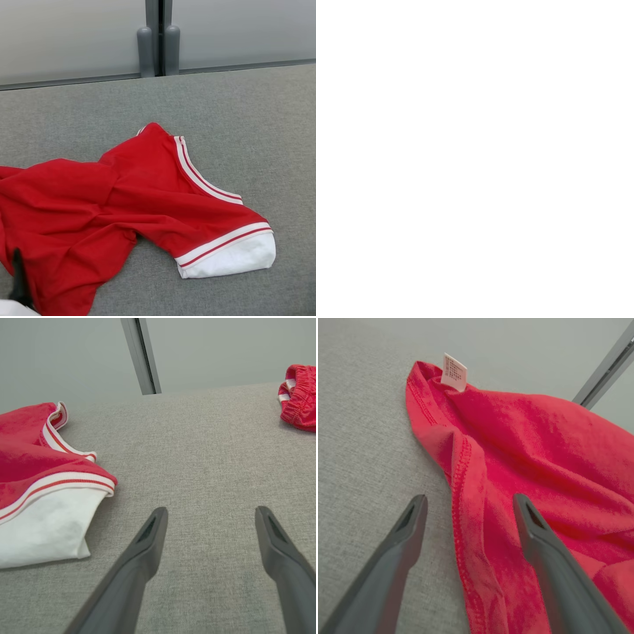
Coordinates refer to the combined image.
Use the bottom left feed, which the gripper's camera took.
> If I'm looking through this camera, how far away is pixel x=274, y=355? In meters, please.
0.569 meters
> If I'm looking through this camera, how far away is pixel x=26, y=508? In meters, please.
0.174 meters
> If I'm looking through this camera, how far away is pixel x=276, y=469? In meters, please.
0.175 meters
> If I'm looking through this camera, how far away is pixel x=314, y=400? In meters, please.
0.190 meters
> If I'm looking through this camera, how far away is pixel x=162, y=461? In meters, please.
0.216 meters
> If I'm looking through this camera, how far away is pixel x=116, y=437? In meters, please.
0.268 meters
